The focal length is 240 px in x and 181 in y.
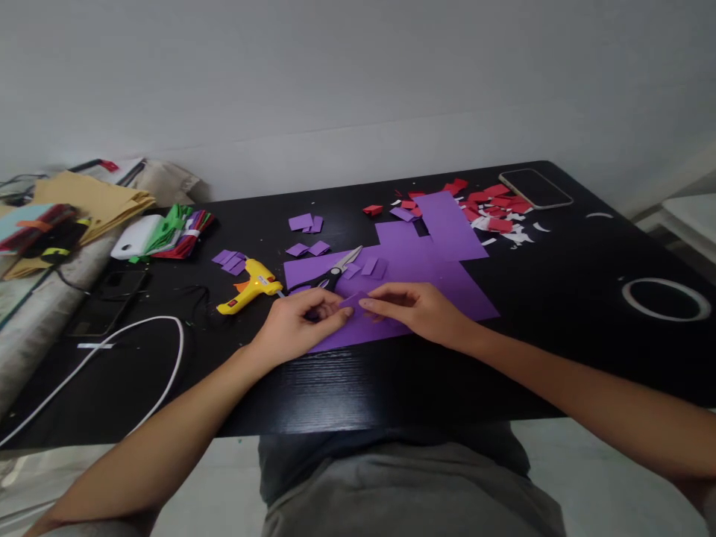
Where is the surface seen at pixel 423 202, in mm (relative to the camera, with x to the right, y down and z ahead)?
(133, -180, 497)

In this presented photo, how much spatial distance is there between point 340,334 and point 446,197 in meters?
0.41

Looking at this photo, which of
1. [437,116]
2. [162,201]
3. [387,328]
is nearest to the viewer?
[387,328]

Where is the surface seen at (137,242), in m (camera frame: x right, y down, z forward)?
(-0.463, -0.072, 0.462)

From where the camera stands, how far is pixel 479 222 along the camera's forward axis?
464 millimetres

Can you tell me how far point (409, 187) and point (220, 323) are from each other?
0.53 meters

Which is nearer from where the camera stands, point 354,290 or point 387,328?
point 387,328

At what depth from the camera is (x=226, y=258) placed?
430 millimetres

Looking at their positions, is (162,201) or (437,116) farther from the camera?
(437,116)

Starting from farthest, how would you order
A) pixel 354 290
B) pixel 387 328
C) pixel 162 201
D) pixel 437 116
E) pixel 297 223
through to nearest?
pixel 437 116, pixel 162 201, pixel 297 223, pixel 354 290, pixel 387 328

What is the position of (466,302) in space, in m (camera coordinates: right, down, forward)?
(0.160, 0.068, 0.367)

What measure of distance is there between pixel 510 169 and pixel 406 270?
0.41 metres

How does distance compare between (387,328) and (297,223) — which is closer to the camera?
(387,328)

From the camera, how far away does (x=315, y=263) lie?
42.3cm

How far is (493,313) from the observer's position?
36.1 centimetres

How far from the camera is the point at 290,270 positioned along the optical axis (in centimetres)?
41.7

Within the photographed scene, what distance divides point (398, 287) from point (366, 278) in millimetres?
112

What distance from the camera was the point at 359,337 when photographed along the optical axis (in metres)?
0.33

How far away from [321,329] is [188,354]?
10.09 inches

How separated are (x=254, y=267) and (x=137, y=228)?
1.096 feet

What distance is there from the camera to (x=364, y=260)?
42.0 centimetres

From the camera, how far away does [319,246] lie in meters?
0.45

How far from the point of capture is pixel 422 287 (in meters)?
0.29
